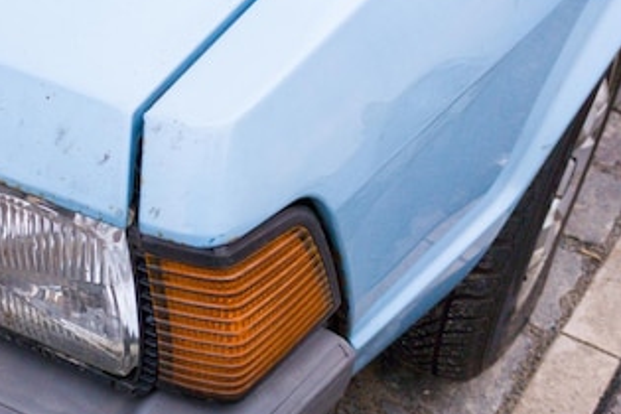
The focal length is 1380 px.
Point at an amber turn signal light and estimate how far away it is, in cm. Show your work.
Location: (239, 304)
Endpoints: (158, 363), (326, 243)
Span in the image = √((326 − 158)² + (363 − 243)²) = 206 px
Real span ≈ 15.3 cm
Depth = focal length × real span ÷ span in the image = 1380 × 15.3 ÷ 206 = 102.5 cm
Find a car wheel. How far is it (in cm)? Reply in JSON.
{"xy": [513, 255], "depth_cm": 133.7}
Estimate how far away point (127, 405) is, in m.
1.086
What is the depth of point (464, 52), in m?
1.077
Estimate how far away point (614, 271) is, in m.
1.698
